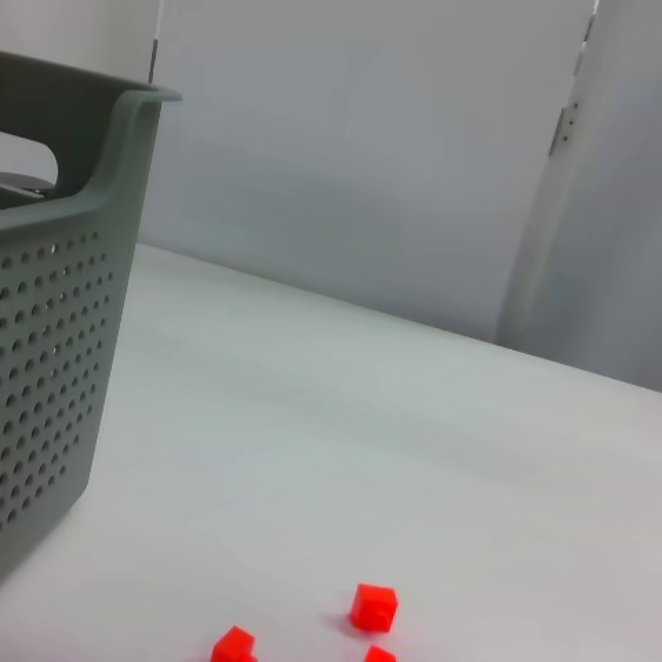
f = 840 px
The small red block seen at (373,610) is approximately 0.7 inches in width.
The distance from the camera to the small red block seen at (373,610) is 13.8 inches.
